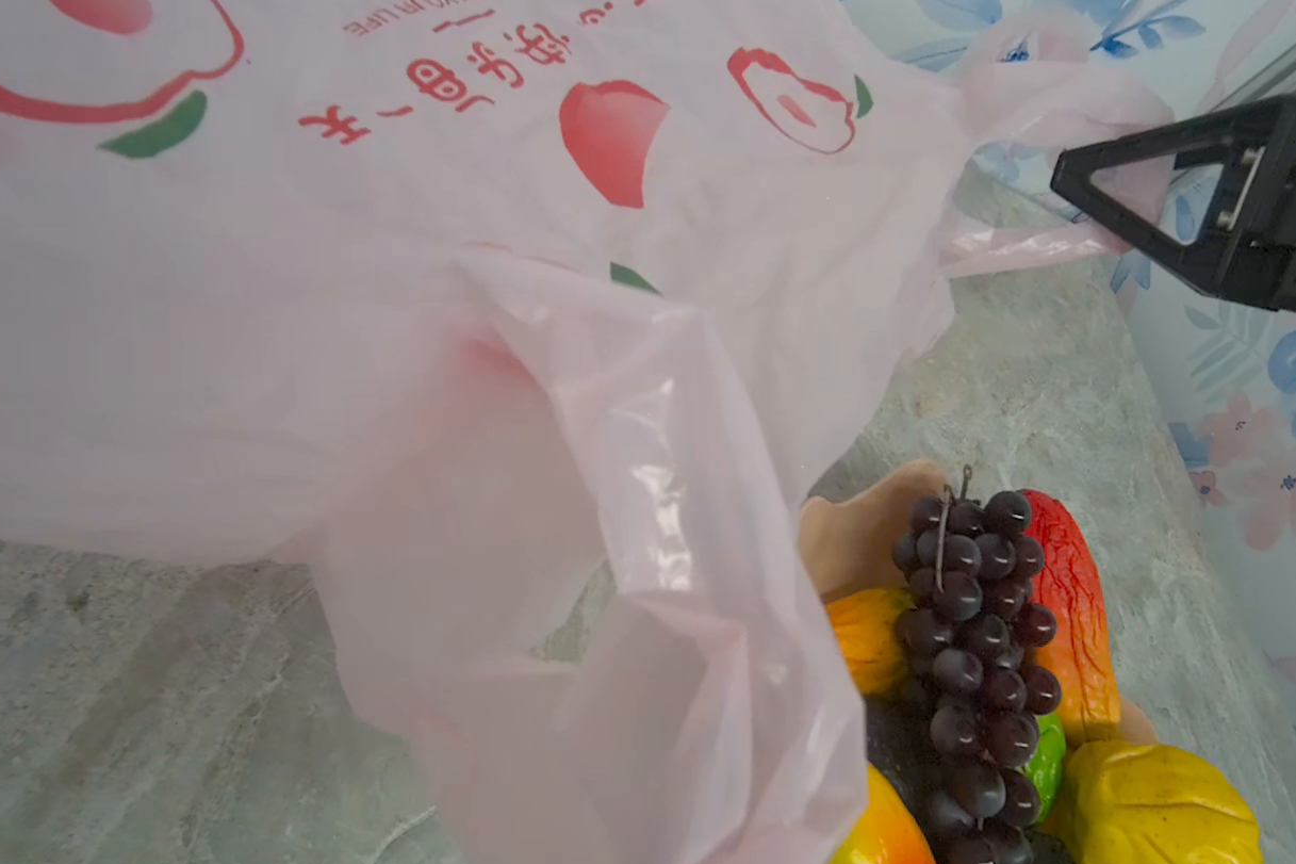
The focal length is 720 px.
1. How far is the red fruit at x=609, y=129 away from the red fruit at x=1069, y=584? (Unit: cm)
29.1
